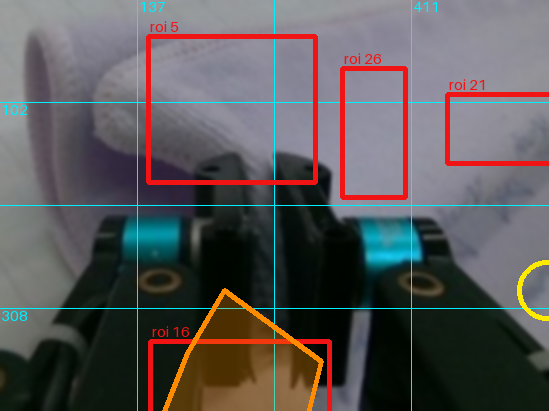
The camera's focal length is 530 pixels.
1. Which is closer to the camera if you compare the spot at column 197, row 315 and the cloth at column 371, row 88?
spot at column 197, row 315
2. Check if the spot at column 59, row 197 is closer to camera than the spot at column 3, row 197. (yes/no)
yes
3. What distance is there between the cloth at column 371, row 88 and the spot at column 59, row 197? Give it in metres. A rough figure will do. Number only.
0.11
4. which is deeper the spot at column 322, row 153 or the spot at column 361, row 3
spot at column 361, row 3
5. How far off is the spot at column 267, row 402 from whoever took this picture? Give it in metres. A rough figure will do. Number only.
0.11
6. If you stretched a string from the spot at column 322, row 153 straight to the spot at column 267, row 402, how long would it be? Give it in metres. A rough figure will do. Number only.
0.07
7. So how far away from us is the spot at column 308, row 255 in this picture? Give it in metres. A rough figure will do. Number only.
0.08
